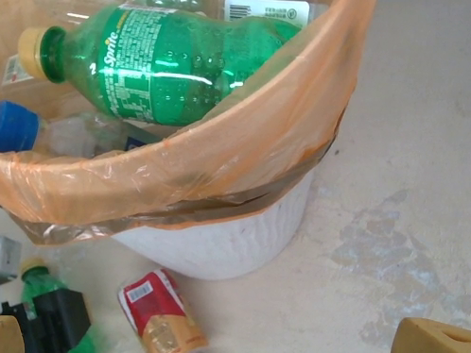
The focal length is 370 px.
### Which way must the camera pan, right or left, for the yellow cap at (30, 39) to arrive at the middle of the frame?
left

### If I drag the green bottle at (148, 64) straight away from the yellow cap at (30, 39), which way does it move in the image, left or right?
right

